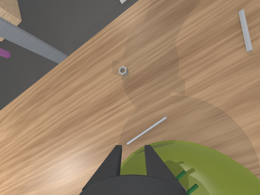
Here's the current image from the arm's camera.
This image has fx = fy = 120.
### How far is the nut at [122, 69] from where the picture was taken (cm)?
approx. 23.1 centimetres

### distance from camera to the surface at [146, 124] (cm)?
approx. 20.2 centimetres

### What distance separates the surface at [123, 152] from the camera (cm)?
approx. 20.9 centimetres

